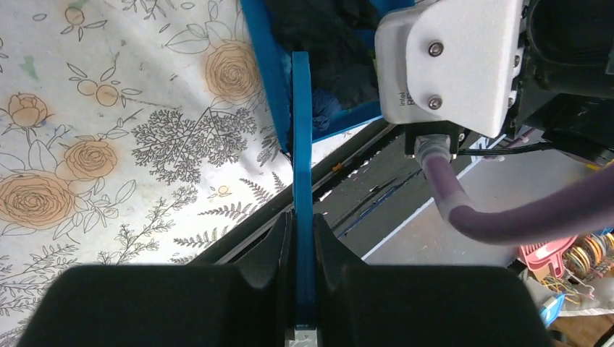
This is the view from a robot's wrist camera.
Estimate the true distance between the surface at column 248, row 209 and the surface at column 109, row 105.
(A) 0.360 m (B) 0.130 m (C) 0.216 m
B
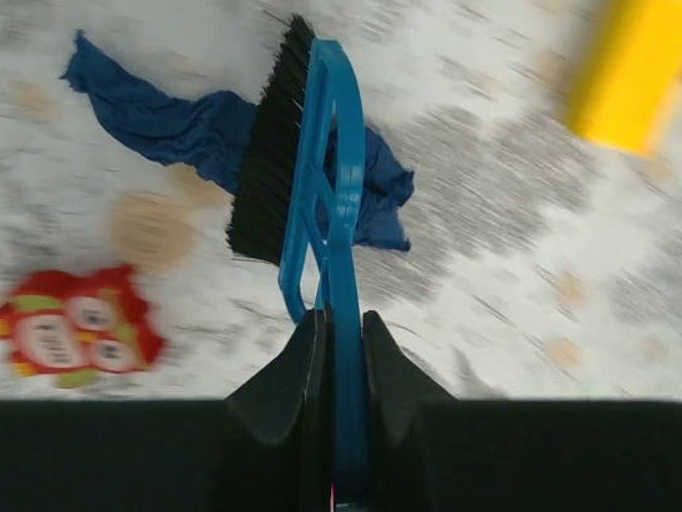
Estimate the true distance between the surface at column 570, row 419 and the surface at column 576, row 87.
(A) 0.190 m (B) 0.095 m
A
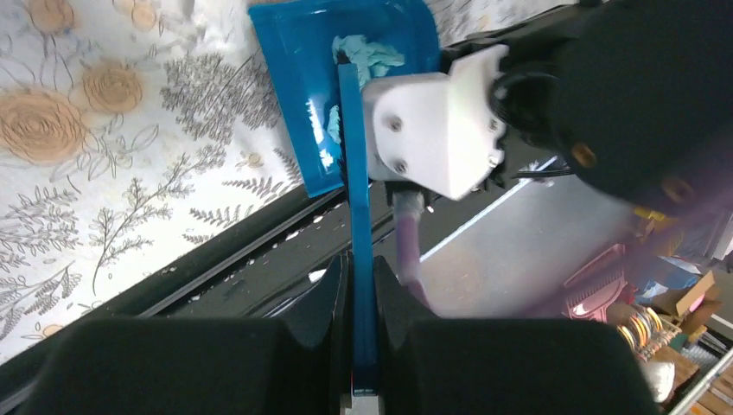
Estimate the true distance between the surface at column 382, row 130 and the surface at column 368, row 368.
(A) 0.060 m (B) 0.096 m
B
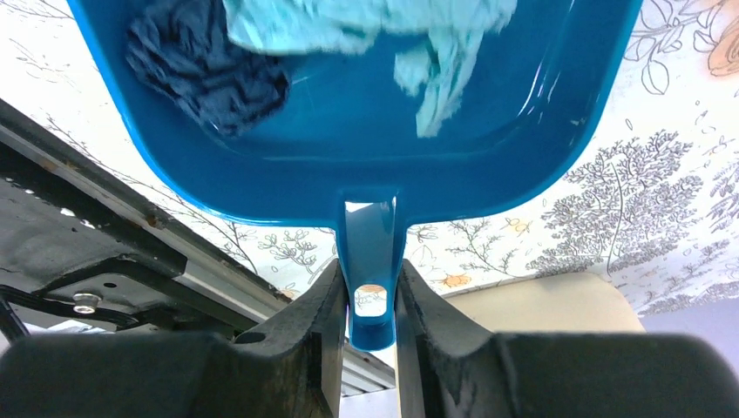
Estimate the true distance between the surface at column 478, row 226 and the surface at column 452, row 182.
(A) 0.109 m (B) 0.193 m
A
